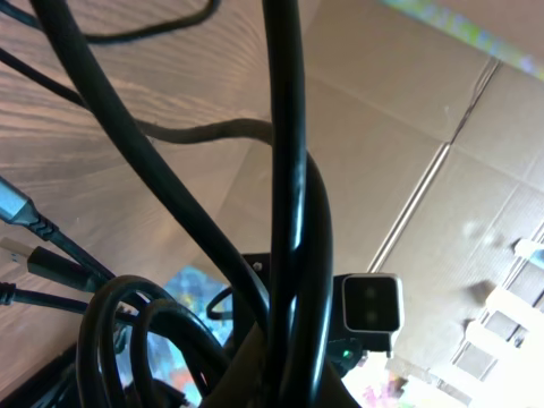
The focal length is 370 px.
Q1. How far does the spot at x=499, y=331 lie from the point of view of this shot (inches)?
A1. 36.7 in.

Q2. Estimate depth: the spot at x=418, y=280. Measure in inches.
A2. 37.4 in.

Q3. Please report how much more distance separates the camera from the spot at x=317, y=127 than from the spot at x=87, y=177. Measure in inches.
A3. 22.7 in.

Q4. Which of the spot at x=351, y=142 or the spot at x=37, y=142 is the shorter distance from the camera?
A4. The spot at x=37, y=142.

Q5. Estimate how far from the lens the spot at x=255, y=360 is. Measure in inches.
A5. 2.7 in.

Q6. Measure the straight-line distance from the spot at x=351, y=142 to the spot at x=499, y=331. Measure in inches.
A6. 24.7 in.

